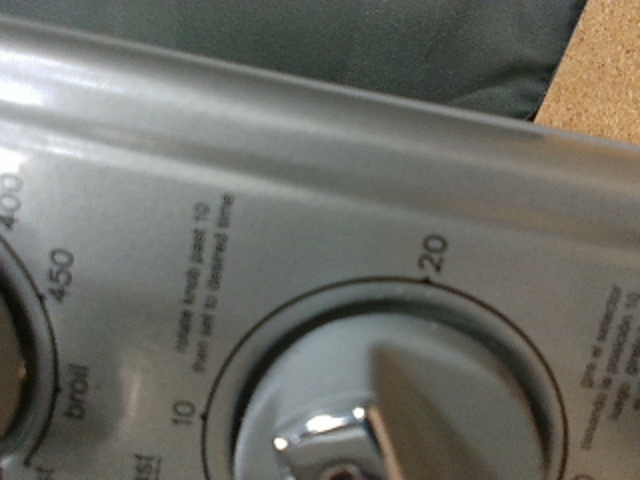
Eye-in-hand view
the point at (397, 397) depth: 2.3 in.
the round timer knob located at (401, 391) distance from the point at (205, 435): 1.1 in.
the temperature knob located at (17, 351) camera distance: 2.8 in.
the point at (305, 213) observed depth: 2.6 in.
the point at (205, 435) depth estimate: 2.9 in.
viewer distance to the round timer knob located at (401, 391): 2.4 in.
